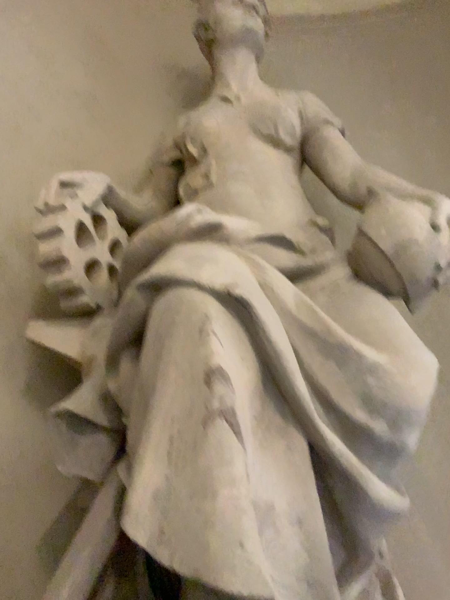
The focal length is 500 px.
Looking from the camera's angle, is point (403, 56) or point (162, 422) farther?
point (403, 56)

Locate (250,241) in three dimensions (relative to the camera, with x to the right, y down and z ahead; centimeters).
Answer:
(8, -19, 164)

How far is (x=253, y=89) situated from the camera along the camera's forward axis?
2.36 meters

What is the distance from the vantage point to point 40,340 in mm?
1885

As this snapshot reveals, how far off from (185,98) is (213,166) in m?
1.15

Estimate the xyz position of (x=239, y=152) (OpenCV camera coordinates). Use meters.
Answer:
(0.06, -0.63, 2.15)

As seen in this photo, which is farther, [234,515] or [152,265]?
[152,265]

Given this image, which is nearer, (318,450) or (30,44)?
(318,450)

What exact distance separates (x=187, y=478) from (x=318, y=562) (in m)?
0.46

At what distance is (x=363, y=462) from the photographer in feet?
4.58

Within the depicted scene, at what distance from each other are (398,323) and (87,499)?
1522 millimetres

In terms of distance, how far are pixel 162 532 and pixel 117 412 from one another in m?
0.70

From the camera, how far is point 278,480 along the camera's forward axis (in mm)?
1165

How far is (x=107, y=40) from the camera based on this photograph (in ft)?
9.68

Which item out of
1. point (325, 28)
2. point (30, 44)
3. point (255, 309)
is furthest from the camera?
point (325, 28)

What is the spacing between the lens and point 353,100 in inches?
123

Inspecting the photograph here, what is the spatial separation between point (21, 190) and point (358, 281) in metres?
1.65

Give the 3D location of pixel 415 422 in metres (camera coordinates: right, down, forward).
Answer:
(0.50, 0.33, 1.33)

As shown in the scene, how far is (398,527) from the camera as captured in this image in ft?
7.28

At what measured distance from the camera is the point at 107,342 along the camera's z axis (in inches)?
55.2

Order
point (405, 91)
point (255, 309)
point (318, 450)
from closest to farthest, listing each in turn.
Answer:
point (255, 309)
point (318, 450)
point (405, 91)

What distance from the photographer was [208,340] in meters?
1.05

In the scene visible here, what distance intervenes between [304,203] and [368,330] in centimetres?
91
